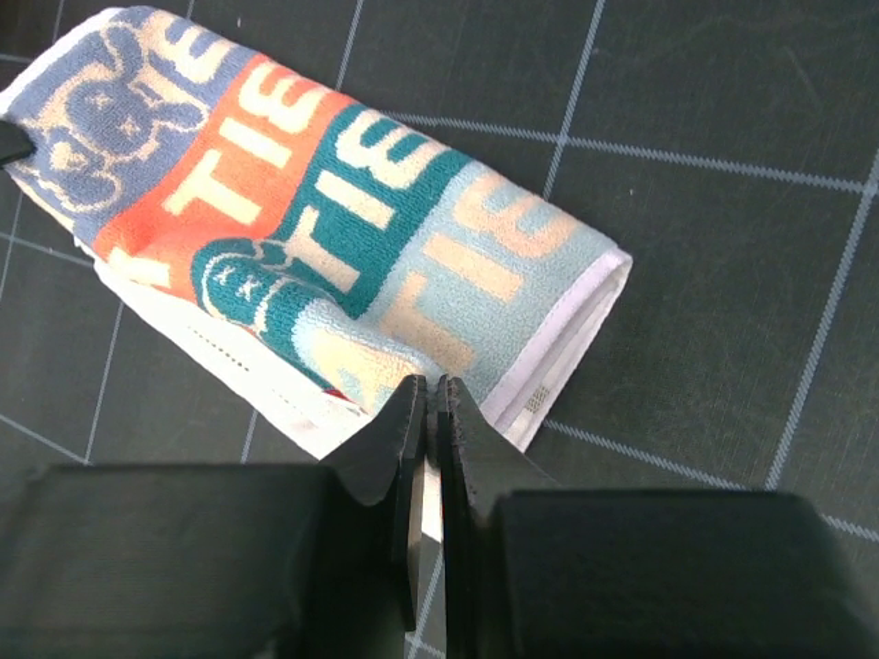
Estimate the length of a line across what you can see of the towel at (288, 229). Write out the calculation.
Actual size ≈ 14.3 cm
Edges: (207, 369), (362, 104)
Size in the image = √((362 - 207)² + (369 - 104)²) = 307 px
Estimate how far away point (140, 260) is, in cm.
21.7
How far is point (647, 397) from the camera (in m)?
0.198
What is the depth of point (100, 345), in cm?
30.1
